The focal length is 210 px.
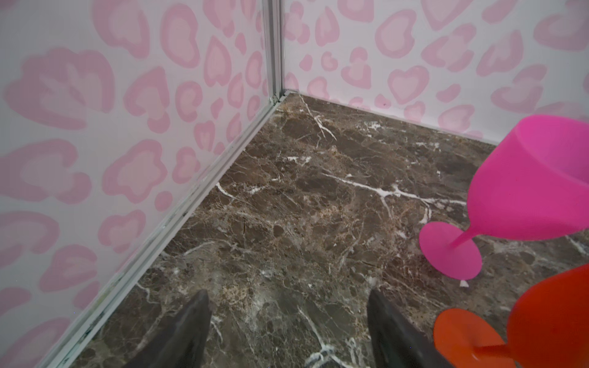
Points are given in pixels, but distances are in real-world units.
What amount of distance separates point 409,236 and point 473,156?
22.2cm

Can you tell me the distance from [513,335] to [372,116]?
0.38 metres

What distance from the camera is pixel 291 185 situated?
342mm

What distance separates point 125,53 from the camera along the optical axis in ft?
0.77

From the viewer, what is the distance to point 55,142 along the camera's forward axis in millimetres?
206

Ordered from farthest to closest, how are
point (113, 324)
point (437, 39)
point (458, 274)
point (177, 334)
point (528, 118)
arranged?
point (437, 39)
point (458, 274)
point (113, 324)
point (528, 118)
point (177, 334)

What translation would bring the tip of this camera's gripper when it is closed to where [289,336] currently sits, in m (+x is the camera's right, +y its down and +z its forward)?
(0.002, 0.105, 0.128)

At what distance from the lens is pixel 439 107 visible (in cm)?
42.6

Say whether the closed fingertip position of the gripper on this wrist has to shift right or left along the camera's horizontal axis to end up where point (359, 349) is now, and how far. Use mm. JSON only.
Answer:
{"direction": "right", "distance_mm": 75}

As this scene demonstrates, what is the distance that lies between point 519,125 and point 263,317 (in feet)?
0.97

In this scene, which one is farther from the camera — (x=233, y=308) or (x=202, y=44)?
(x=202, y=44)

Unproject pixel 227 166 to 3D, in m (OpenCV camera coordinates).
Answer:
(-0.107, -0.027, 0.367)

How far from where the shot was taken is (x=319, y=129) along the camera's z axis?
42.6cm

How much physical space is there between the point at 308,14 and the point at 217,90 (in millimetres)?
235

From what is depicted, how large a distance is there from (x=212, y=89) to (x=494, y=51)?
47.8 centimetres

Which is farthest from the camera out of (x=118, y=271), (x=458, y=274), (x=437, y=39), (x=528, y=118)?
(x=437, y=39)

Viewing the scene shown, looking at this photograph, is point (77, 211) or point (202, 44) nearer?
point (77, 211)

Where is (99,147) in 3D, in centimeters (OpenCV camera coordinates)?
(-22.0, -3.9, 24.1)

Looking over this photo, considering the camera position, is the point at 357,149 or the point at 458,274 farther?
the point at 357,149

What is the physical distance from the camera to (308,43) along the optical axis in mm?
451

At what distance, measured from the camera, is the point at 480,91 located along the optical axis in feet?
1.25

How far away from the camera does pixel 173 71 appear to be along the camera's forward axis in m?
0.29

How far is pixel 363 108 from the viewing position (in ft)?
1.57

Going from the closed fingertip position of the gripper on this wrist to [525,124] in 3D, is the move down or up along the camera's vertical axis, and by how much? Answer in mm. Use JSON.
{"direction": "up", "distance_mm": 97}

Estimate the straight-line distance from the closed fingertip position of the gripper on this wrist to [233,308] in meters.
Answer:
0.18

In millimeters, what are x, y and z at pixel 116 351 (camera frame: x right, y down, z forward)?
(-182, 168, 219)

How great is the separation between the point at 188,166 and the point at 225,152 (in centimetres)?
7.7
